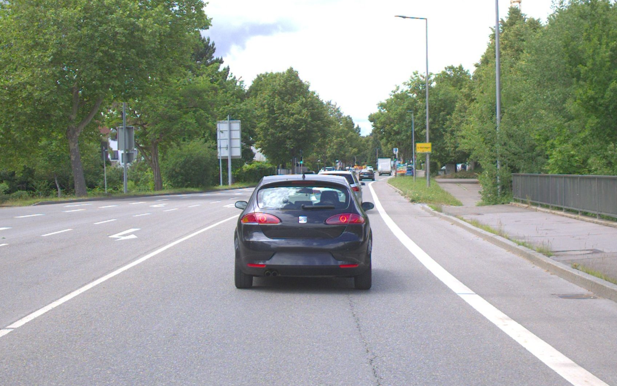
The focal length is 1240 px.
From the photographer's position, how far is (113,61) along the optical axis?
64.3m

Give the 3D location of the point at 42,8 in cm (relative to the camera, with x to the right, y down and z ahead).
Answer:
(-1341, -924, 6250)

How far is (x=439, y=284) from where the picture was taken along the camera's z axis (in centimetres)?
1669

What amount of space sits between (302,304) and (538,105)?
29.2m

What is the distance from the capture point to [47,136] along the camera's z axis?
68233 millimetres

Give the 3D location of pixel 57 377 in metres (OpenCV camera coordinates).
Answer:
(-1.82, 1.34, 9.04)

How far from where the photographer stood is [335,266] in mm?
14464

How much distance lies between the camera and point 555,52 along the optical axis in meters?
42.0

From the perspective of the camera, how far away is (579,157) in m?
38.1

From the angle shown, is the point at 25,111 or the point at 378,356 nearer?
the point at 378,356

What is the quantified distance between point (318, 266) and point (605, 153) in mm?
25645

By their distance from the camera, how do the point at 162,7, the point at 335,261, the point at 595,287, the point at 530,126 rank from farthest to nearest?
the point at 162,7 > the point at 530,126 > the point at 595,287 > the point at 335,261

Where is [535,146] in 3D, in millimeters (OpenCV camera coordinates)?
(7863, -1602, 43116)

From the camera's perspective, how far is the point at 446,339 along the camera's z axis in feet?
36.9

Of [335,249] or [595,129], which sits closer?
[335,249]

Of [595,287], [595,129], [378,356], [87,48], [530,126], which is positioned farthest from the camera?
[87,48]

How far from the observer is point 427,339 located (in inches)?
440

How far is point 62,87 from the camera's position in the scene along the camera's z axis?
202 ft

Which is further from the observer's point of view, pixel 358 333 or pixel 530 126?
pixel 530 126

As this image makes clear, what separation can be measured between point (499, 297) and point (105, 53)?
5007 centimetres

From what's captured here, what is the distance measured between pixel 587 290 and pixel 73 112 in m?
49.8

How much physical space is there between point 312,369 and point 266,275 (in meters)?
5.21

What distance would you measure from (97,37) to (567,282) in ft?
160
